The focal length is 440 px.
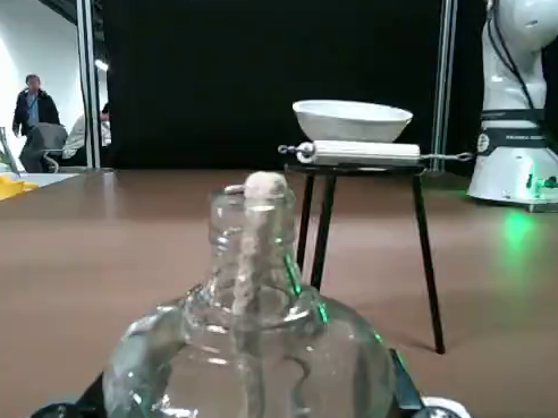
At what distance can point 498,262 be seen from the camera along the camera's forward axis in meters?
0.494

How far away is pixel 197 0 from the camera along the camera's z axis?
1367 millimetres

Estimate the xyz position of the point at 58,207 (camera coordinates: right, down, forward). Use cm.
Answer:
(-39.4, -0.2, 78.8)

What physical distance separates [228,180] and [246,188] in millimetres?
1071

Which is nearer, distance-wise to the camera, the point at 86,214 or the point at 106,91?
the point at 86,214

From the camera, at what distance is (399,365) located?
132 millimetres

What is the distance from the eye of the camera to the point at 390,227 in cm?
66.1

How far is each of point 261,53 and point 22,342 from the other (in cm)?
125.5

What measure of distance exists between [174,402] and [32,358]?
230mm

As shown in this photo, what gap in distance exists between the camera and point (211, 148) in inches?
56.93

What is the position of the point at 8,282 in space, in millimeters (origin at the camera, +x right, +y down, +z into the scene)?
(-254, 69, 413)

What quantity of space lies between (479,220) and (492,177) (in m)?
0.178

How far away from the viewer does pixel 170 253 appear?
51.5cm

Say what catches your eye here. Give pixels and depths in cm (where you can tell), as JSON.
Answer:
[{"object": "clay triangle", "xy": [357, 150], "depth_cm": 22.0}, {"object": "clear alcohol lamp", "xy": [250, 373]}]

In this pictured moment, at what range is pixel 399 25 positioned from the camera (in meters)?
1.412

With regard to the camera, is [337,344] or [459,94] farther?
[459,94]

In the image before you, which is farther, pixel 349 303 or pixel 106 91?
pixel 106 91

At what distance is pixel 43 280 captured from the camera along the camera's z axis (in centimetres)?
42.1
